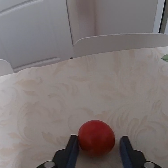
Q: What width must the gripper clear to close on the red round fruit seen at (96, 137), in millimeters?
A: 31
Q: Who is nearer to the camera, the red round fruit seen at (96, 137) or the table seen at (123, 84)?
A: red round fruit
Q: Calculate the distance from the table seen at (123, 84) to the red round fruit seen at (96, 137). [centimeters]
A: 8.9
